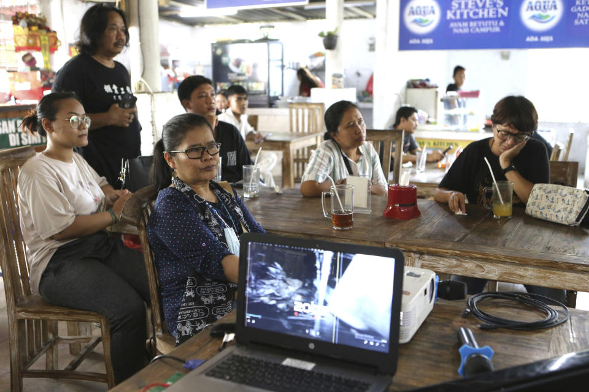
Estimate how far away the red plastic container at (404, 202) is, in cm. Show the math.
Edges: (383, 212), (420, 212)
Real size ≈ 14.9 cm
Size in pixels = 420 − 383 = 37 px
Focal length ≈ 540 px
Distance from the camera = focal length × real size ÷ size in pixels = 540 × 14.9 ÷ 37 = 217.5 cm
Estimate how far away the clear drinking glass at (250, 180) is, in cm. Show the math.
Edges: (250, 164), (250, 198)
Real size ≈ 16.5 cm
Size in pixels = 198 − 164 = 34 px
Distance from the camera = focal length × real size ÷ size in pixels = 540 × 16.5 ÷ 34 = 262.1 cm
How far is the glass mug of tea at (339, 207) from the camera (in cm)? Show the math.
Edges: (337, 184), (337, 230)
Real size ≈ 17.3 cm
Size in pixels = 230 − 184 = 46 px
Distance from the camera = focal length × real size ÷ size in pixels = 540 × 17.3 ÷ 46 = 203.1 cm
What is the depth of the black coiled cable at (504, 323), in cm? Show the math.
Edges: (465, 310), (569, 312)
Real size ≈ 25.1 cm
Size in pixels = √((569 − 465)² + (312 − 310)²) = 104 px
Distance from the camera = focal length × real size ÷ size in pixels = 540 × 25.1 ÷ 104 = 130.3 cm
